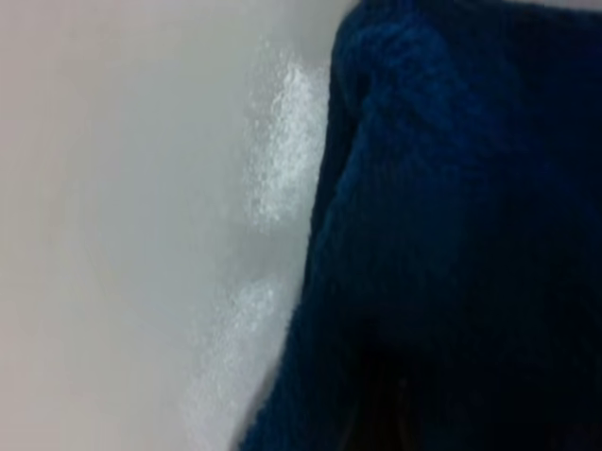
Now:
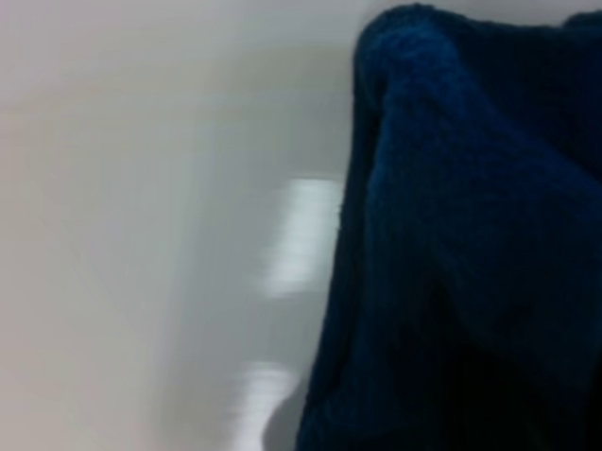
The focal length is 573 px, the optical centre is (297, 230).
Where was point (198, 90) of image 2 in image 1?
out of view
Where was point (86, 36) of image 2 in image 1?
out of view
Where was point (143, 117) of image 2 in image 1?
out of view
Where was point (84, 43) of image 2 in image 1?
out of view
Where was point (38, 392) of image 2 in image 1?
out of view
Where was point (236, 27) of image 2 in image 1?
out of view
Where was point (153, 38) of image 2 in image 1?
out of view
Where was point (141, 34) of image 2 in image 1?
out of view
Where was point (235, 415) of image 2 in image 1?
out of view
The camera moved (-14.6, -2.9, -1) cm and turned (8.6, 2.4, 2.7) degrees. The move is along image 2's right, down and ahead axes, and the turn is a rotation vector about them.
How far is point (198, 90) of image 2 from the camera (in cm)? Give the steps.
Match in image 1: out of view, so can't triangulate
Depth ≈ 11.7 cm
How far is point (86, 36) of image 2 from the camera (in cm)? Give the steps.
Match in image 1: out of view, so can't triangulate
Depth ≈ 11.6 cm
